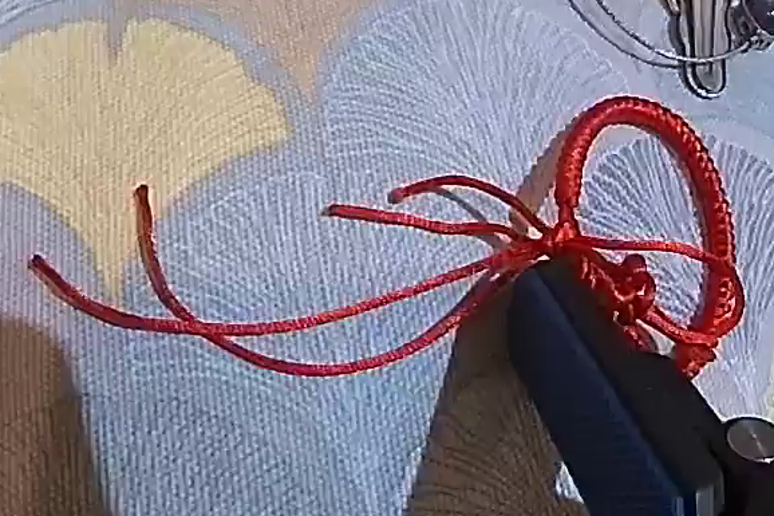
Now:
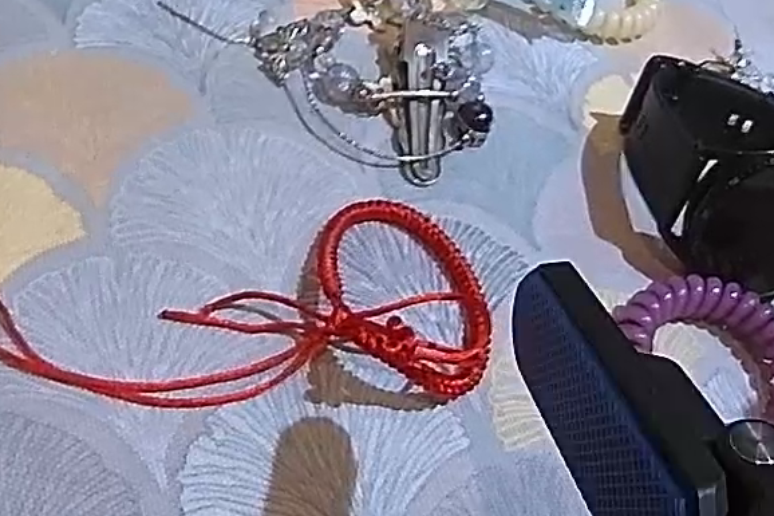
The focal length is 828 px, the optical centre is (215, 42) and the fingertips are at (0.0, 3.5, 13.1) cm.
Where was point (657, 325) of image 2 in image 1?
out of view
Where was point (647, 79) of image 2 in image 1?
out of view
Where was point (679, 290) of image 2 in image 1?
out of view
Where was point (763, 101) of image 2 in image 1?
out of view
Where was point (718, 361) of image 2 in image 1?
out of view
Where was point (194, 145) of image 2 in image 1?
[431, 17]
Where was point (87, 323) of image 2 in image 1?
[286, 268]
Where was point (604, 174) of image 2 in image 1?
out of view
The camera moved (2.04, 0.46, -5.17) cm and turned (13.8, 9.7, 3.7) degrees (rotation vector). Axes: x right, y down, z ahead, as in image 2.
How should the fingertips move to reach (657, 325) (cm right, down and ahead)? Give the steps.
Match in image 1: out of view, so can't triangulate
Depth by eye ≈ 16.4 cm
Right of the camera ≈ 10.3 cm
Down from the camera ≈ 6.6 cm
From the fingertips = (right, down, depth) - fingertips = (10.3, 6.6, 16.4) - (0.0, 3.5, 13.1) = (10.3, 3.1, 3.3) cm
Between the fingers? no
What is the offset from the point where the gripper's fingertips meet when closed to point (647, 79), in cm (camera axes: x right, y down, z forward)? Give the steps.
Match in image 1: out of view, so can't triangulate
Depth by eye ≈ 20.7 cm
Right of the camera ≈ 12.0 cm
Down from the camera ≈ 1.0 cm
From the fingertips = (right, down, depth) - fingertips = (12.0, 1.0, 20.7) - (0.0, 3.5, 13.1) = (12.0, -2.5, 7.6) cm
Between the fingers? no
